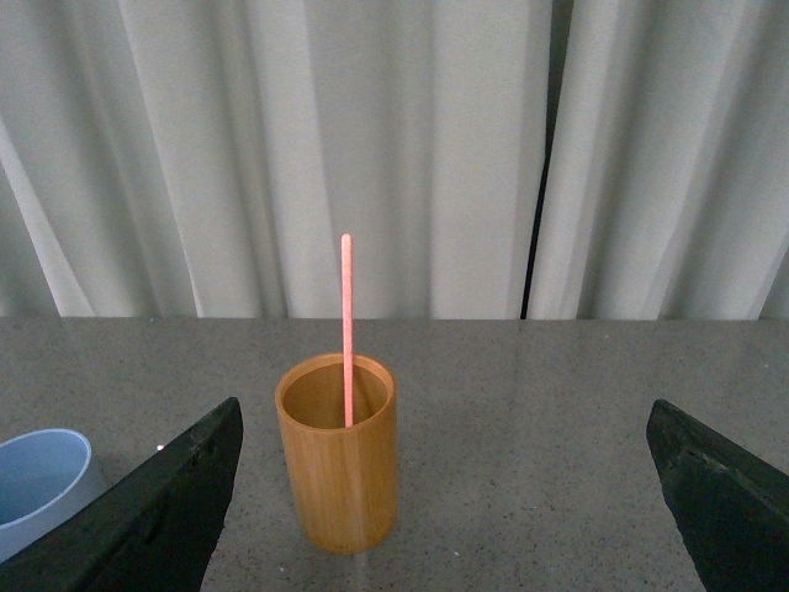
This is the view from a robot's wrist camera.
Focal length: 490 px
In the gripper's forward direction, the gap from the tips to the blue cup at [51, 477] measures 6 inches.
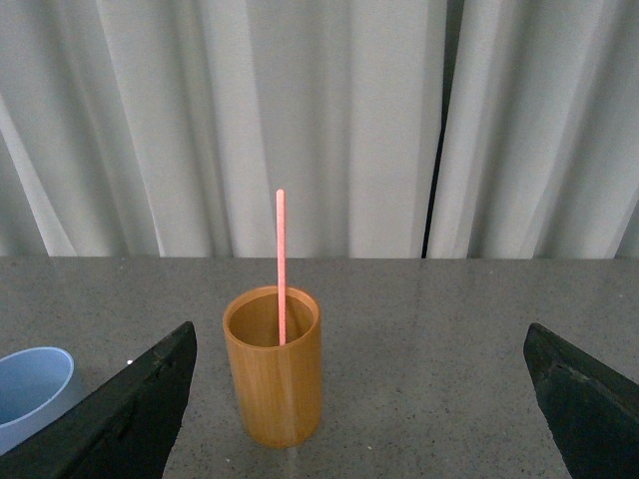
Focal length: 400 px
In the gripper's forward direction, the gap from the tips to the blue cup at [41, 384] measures 6 inches.
